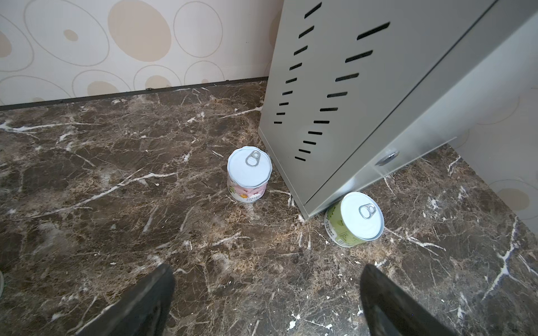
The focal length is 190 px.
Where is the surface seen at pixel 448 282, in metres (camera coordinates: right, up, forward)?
(0.330, -0.195, 0.342)

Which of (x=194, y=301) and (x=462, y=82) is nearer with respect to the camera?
(x=462, y=82)

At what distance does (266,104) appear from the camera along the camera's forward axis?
1.161 ft

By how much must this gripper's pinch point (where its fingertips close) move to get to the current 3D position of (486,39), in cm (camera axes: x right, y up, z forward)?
(12.2, 11.7, 0.9)

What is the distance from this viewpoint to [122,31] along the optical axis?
359 mm

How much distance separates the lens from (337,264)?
1.054 ft

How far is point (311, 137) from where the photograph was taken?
265 millimetres

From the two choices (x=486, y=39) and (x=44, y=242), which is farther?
(x=44, y=242)

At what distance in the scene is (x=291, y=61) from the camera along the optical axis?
255 millimetres

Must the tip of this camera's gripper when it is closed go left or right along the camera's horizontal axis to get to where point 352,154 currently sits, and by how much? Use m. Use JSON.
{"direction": "right", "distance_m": 0.096}

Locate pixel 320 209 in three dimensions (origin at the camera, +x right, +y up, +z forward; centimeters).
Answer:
(9.5, -6.8, 33.1)

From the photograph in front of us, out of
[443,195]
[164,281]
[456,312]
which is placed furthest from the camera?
[443,195]

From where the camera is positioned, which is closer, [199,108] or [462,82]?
[462,82]

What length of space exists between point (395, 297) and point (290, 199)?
293 mm

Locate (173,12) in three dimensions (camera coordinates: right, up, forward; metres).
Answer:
(-0.182, 0.285, 0.367)

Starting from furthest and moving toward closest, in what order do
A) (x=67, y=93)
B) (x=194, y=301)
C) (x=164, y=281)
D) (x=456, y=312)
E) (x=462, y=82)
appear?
(x=67, y=93)
(x=456, y=312)
(x=194, y=301)
(x=462, y=82)
(x=164, y=281)

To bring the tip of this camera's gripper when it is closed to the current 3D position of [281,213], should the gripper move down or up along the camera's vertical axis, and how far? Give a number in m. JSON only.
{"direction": "down", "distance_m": 0.027}

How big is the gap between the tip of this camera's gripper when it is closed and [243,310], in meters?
0.225

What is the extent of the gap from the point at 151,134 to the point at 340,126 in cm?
35.5

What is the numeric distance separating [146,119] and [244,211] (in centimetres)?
27.4

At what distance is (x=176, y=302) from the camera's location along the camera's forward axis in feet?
0.846

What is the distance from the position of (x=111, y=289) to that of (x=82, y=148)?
236 millimetres

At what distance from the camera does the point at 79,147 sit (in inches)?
13.23

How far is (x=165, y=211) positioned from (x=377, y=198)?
41.7cm

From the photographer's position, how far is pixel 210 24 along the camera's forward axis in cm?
41.0

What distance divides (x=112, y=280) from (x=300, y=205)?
0.982 ft

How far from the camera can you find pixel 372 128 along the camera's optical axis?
179mm
